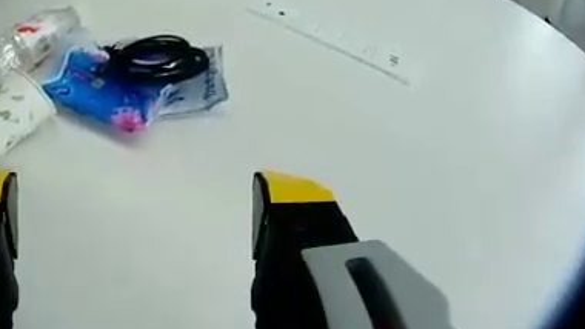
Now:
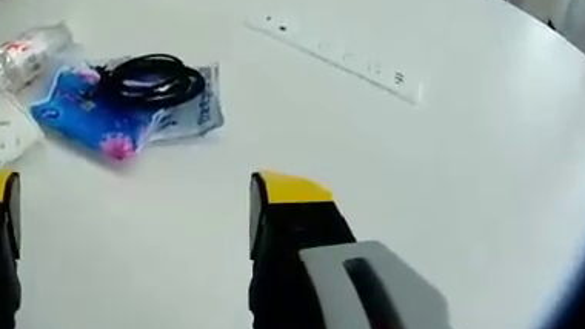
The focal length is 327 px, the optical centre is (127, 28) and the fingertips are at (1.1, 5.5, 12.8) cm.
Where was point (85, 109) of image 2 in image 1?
[95, 87]
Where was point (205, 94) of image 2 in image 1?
[209, 71]
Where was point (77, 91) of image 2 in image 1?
[88, 69]
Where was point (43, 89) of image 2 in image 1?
[54, 68]
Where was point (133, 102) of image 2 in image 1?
[141, 78]
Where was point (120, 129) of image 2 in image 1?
[130, 104]
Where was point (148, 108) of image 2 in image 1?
[156, 83]
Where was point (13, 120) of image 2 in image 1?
[26, 95]
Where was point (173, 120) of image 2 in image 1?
[180, 96]
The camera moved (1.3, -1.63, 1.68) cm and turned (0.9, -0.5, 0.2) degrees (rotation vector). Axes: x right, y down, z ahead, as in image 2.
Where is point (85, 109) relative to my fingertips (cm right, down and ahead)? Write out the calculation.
Same point in image 1: (95, 87)
Lens distortion: too large to triangulate
Estimated depth ~ 34.5 cm
Right of the camera ~ -4.6 cm
Down from the camera ~ 8.8 cm
Offset = (right, down, depth) - fingertips = (-4.6, 8.8, 34.5) - (1.1, 5.5, 12.8) = (-5.7, 3.3, 21.7) cm
Between the fingers? no
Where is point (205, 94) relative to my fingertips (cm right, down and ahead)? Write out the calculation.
Same point in image 1: (209, 71)
Lens distortion: small
Without the rotation = (209, 71) rotated by (-0.9, 0.5, -0.2) degrees = (212, 76)
Parallax in y = 76 - 94 = -18 px
Pixels from centre = 76 - 28 = 48 px
Depth = (focal length * move down - pixels from centre * move ahead) / parallax = (327 * (-1.63) - 48 * 1.68) / (-18) = (-533.01 - 80.64) / (-18) = -613.65 / (-18) = 34.1 cm
Right of the camera ~ 8.4 cm
Down from the camera ~ 7.1 cm
Offset = (right, down, depth) - fingertips = (8.4, 7.1, 34.1) - (1.1, 5.5, 12.8) = (7.3, 1.6, 21.3) cm
Between the fingers? no
